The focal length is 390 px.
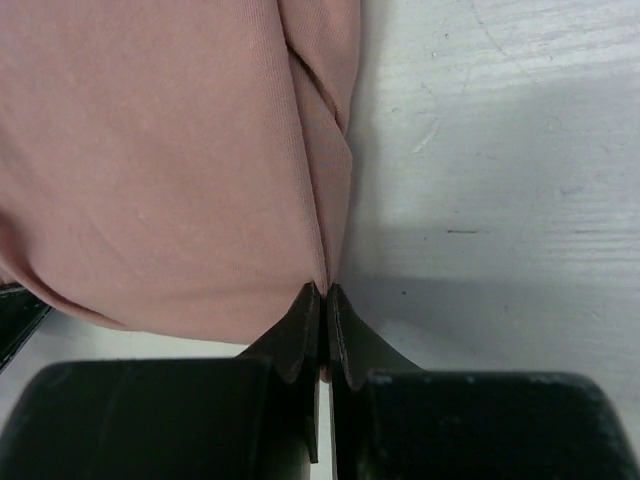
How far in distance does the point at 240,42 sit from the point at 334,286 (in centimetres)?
8.9

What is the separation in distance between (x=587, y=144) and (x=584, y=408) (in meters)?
0.100

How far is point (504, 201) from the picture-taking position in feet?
0.396

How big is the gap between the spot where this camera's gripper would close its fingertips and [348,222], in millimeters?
28

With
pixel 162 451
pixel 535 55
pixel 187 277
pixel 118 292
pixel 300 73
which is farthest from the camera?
pixel 118 292

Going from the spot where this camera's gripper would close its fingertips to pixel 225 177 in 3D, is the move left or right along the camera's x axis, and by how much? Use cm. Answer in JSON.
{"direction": "left", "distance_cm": 3.9}

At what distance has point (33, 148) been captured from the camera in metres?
0.207

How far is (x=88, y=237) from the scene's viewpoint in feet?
0.680

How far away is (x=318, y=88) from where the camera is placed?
12.9 centimetres

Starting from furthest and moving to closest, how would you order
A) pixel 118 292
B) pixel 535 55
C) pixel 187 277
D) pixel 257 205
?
pixel 118 292
pixel 187 277
pixel 257 205
pixel 535 55

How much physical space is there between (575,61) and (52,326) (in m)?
0.337

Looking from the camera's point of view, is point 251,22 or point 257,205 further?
point 257,205

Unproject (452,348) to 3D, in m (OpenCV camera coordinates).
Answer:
(0.045, 0.037, 0.142)

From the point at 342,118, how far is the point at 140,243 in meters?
0.119

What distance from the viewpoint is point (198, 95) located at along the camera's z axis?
149 mm

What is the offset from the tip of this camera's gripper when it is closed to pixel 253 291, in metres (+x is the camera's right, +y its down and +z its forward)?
(-0.030, 0.001, 0.016)

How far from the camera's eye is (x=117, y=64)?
162 mm

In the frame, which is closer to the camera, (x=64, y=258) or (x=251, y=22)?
(x=251, y=22)

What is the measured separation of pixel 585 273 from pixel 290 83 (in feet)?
0.355

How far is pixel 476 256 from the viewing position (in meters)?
0.129

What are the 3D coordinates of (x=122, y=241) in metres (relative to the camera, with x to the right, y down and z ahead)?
(-0.102, -0.002, 0.194)

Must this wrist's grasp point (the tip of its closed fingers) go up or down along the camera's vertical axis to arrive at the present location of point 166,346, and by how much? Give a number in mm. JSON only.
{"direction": "down", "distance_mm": 39}

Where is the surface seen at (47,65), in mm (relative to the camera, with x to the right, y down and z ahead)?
(-131, -84, 181)

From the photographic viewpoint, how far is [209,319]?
181mm

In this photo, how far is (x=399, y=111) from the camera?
0.127 metres

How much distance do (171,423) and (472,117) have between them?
116mm

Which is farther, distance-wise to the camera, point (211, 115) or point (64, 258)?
point (64, 258)
